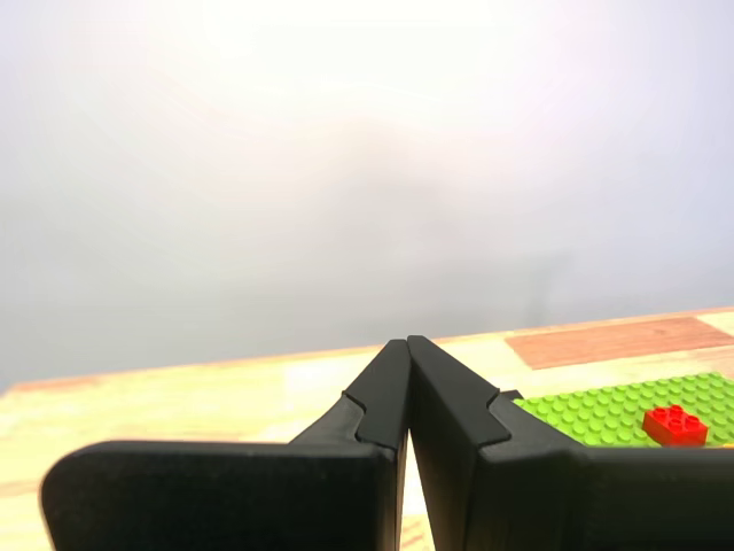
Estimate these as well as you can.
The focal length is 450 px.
Give me the depth of the point at (565,115). I need it in cm. Digits only.
103.8
Let me know the depth of the point at (513,206). I need it in cm. Digits only.
109.2
Measure the point at (626,250) to the point at (565,115), straight line. I need it in cm. Digits only.
40.8
The point at (697,156): more than 80 centimeters from the lens or not? True or false?
true
